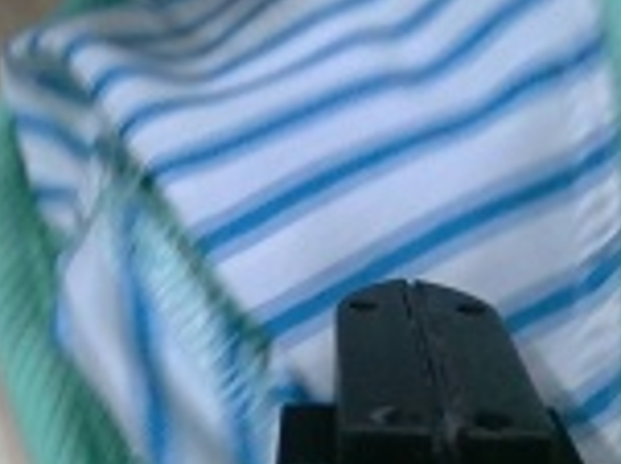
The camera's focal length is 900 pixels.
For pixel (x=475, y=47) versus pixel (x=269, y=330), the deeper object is pixel (x=475, y=47).
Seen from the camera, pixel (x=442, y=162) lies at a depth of 4.8 inches.
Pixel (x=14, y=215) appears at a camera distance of 6.6 inches.
